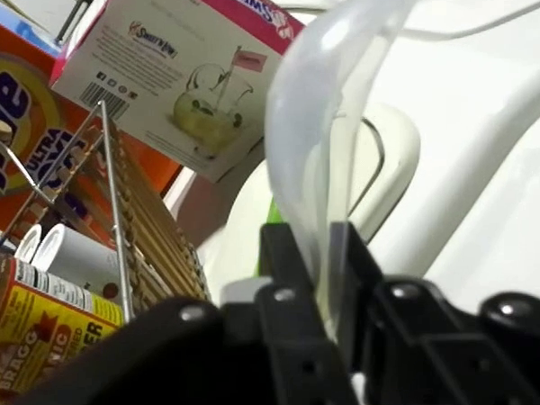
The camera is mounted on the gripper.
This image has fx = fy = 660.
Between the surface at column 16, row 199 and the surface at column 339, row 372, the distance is 19.3 inches.
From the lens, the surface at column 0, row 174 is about 20.7 inches away.
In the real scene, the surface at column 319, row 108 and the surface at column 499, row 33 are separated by 9.9 inches, point to point.
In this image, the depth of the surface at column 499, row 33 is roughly 14.6 inches.
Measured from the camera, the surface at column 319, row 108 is 6.1 inches away.
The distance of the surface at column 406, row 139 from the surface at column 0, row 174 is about 13.6 inches.
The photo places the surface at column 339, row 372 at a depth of 3.9 inches.
